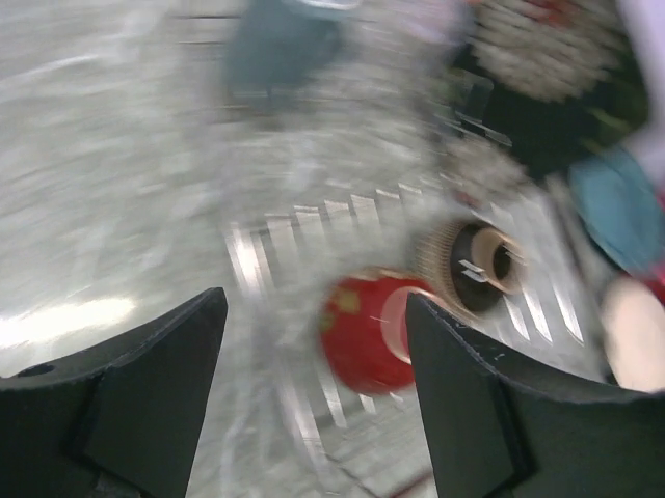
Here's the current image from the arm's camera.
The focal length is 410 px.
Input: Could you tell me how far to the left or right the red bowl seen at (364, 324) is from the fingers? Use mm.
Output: 29 millimeters to the right, roughly.
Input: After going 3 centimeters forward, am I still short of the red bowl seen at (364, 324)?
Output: yes
